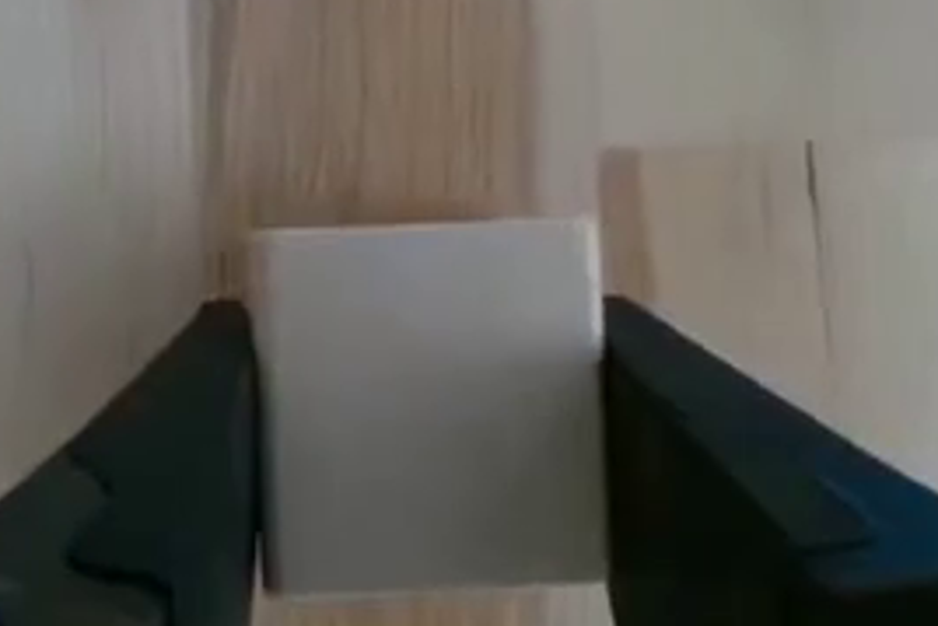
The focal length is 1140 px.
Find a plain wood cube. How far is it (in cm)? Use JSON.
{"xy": [428, 326], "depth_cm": 9.7}
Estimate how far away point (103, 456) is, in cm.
7.4
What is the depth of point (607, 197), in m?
0.13
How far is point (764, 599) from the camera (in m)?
0.07
